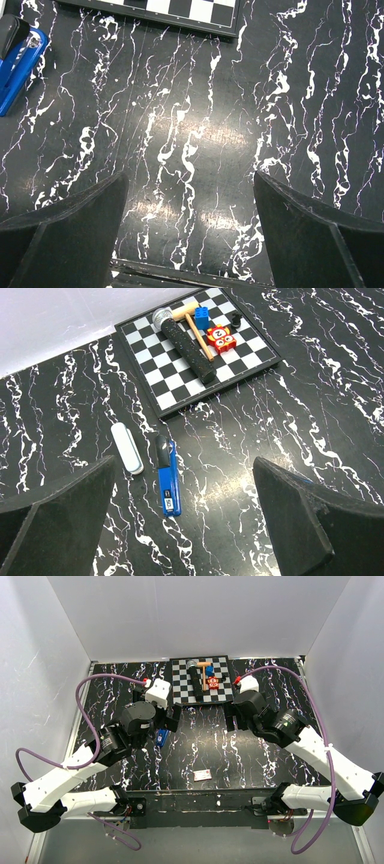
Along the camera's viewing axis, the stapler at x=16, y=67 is 36.5 centimeters out.
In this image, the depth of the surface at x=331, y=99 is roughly 42.2 centimeters.
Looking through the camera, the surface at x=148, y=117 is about 39.4 centimeters away.
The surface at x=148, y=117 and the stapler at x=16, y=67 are 21.6 centimeters apart.
